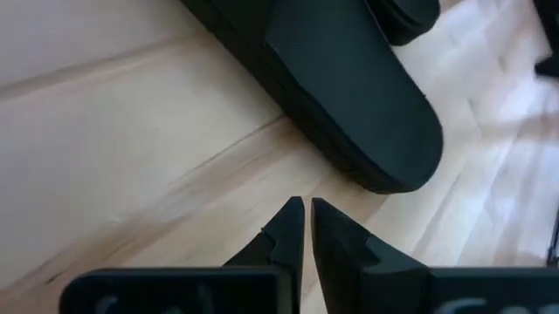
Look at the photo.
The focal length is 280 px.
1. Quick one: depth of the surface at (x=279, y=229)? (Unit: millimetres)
75 millimetres.
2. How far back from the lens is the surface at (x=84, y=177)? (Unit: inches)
4.1 inches.
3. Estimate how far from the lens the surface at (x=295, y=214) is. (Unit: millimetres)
86 millimetres.
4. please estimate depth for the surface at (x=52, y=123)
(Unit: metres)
0.101 metres.
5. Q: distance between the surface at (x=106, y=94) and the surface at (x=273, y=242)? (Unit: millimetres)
95 millimetres.
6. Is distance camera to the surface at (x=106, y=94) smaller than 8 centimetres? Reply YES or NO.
NO.
